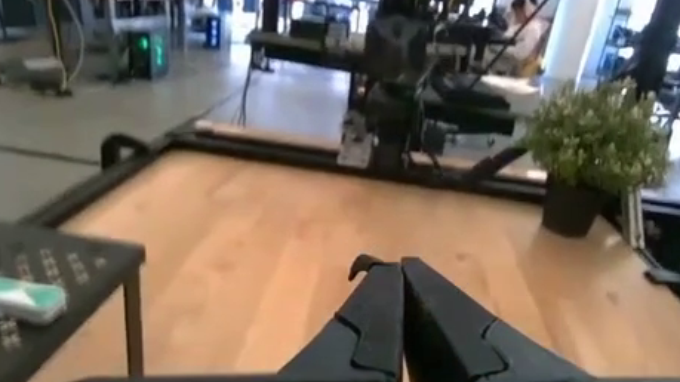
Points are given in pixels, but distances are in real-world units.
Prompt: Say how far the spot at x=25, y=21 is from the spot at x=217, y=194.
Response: The distance is about 211.9 inches.

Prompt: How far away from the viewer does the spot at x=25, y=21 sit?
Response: Somewhere near 190.0 inches.

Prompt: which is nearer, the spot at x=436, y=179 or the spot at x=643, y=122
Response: The nearer one is the spot at x=643, y=122.

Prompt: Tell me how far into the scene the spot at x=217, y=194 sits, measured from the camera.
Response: 26.4 inches.

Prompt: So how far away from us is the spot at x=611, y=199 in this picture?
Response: I'd estimate 28.1 inches.

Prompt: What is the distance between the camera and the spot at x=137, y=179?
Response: 26.8 inches, roughly.

